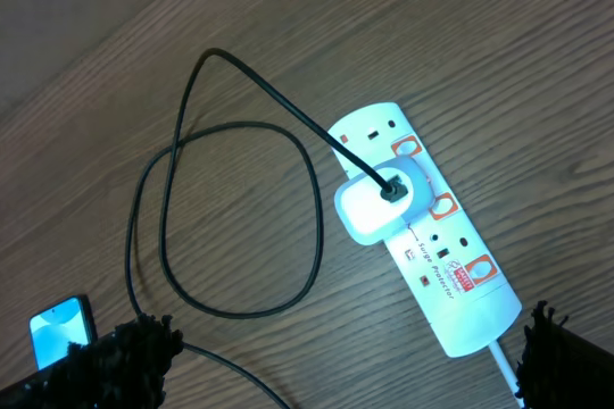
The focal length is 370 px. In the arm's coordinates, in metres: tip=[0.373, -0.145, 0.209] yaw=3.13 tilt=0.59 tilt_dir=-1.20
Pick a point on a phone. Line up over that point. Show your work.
Phone: at (61, 325)
Going straight down, the gripper lands at: (412, 277)
Error right in the picture ≈ -0.365 m
Error up in the picture ≈ -0.062 m
Picture right, in the arm's axes = (cos(yaw), sin(yaw)) = (cos(3.13), sin(3.13)) = (-1.000, 0.012)
Picture up, in the arm's axes = (-sin(yaw), cos(yaw)) = (-0.012, -1.000)
Move = error right · picture right + error up · picture up = -0.365 · (-1.000, 0.012) + (-0.062) · (-0.012, -1.000) = (0.366, 0.058) m
Goal = tip + move = (0.373, -0.145) + (0.366, 0.058) = (0.739, -0.087) m
Length of the move = √(0.366² + 0.058²) = 0.371 m
Lined up before the move (within 0.02 m)? 0.371 ≥ 0.02, so no
